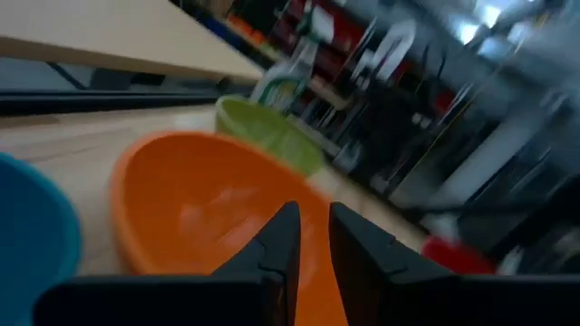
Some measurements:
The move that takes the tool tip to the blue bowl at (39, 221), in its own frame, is 15.9 centimeters to the left, 3.3 centimeters down and 5.2 centimeters forward.
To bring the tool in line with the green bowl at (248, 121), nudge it left.
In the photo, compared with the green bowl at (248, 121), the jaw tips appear lower.
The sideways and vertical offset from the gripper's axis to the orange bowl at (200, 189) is 10.4 centimeters to the left and 6.8 centimeters down.
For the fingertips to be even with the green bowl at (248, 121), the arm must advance 41.2 centimeters.
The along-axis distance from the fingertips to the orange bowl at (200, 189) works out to 17.5 centimeters.
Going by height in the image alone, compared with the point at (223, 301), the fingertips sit higher.
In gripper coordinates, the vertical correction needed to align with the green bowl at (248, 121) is 4.6 centimeters down.
